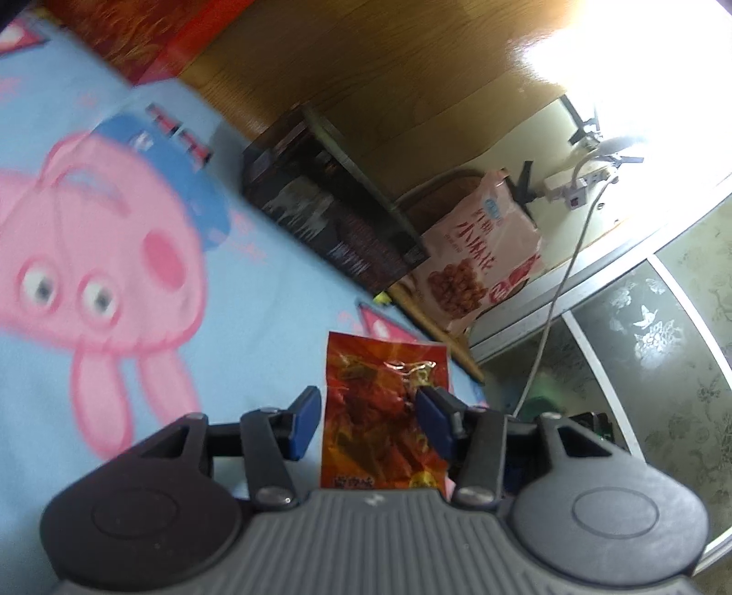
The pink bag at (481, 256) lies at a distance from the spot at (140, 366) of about 47.1cm.
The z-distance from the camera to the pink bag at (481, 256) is 49.4cm.
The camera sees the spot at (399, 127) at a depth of 39.4cm.
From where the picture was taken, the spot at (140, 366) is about 11.3cm away.
